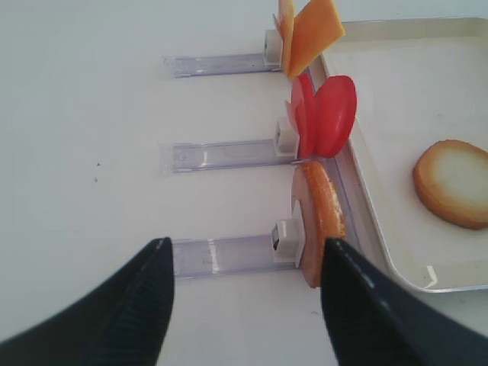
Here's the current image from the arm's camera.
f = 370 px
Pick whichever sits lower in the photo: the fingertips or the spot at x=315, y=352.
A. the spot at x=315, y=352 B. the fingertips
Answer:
A
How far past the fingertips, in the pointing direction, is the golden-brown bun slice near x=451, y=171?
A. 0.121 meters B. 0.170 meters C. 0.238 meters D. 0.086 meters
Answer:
C
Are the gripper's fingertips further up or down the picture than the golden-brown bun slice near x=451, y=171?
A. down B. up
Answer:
A
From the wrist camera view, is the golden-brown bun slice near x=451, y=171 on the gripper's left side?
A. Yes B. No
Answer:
B
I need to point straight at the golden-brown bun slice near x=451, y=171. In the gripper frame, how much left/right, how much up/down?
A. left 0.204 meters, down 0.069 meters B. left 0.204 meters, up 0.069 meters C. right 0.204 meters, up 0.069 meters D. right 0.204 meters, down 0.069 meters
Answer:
D
